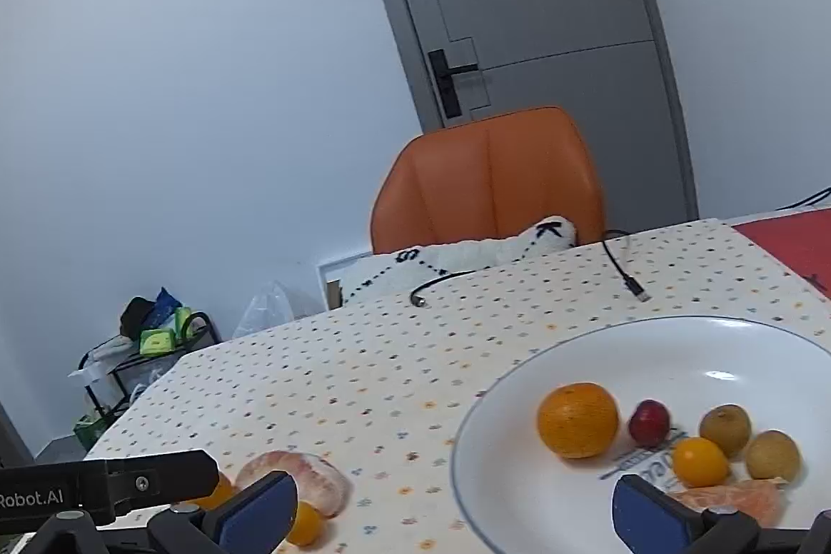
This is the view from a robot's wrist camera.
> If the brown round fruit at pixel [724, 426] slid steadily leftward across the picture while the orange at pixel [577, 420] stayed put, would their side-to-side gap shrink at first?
yes
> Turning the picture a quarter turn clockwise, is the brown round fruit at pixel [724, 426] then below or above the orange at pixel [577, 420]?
below
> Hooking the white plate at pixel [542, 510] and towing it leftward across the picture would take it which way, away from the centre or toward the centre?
toward the centre
